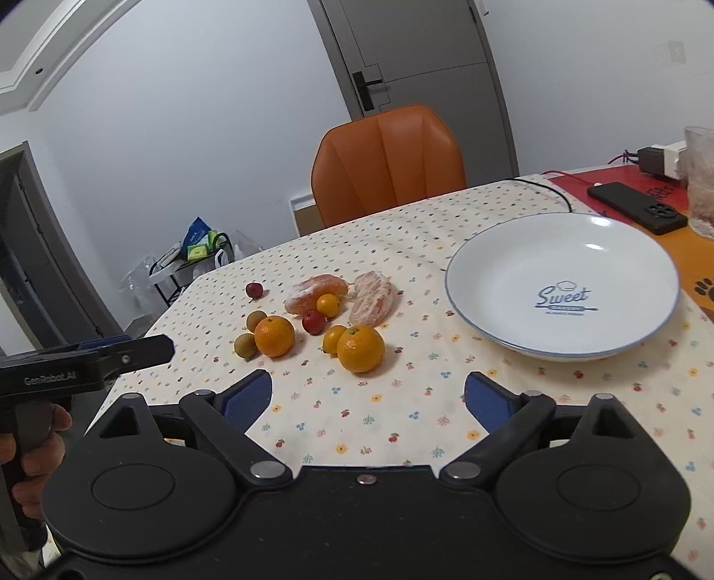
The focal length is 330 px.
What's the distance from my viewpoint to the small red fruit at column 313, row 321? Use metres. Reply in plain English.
Maybe 0.335m.
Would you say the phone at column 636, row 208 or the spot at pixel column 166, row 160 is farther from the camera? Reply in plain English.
It would be the spot at pixel column 166, row 160.
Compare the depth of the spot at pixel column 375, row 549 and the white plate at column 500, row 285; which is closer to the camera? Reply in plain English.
The spot at pixel column 375, row 549 sits closer.
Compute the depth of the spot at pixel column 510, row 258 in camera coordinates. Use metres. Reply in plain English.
Estimated at 0.312m.
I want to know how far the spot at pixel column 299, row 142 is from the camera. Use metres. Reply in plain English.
About 1.774m.
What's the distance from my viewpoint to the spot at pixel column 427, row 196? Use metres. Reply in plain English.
Somewhere near 1.001m.
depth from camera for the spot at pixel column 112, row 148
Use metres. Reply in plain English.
I'd say 1.682m.
